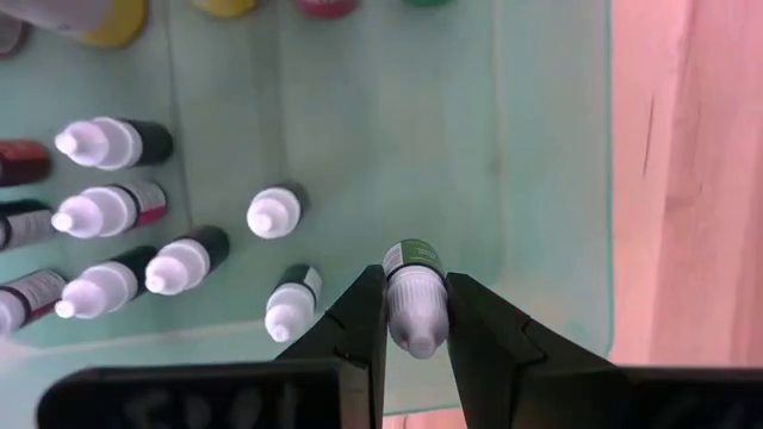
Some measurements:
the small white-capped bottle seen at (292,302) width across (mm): 17
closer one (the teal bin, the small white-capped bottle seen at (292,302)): small white-capped bottle
